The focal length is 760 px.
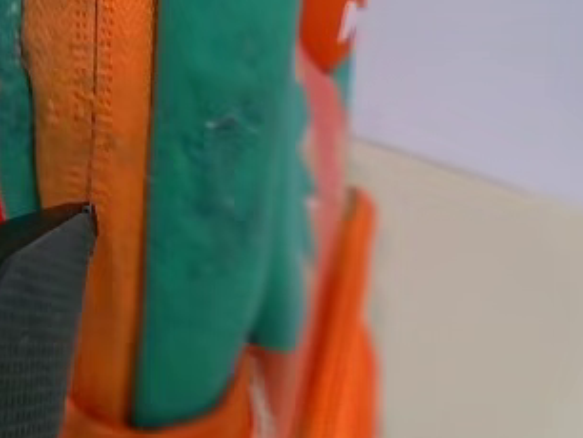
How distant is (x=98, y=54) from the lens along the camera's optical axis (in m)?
0.102

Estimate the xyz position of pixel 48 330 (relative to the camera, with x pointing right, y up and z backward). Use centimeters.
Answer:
(-2.7, -1.2, -8.4)

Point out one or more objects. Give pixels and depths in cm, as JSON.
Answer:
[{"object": "orange zipper", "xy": [77, 0], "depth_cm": 10.1}]

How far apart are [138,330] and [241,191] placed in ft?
0.079

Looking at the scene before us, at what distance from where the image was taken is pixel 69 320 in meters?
0.091

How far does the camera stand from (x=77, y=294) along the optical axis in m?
0.094

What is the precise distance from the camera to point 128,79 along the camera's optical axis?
102 millimetres

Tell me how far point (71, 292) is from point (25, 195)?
0.018 m

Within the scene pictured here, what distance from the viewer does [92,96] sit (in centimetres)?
10.3

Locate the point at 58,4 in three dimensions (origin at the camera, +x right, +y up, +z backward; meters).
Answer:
(-0.032, 0.029, -0.101)

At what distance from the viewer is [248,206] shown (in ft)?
0.341

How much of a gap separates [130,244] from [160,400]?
2.4 cm

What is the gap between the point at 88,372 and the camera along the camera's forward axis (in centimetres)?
10.5

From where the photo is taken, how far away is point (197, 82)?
0.099 meters
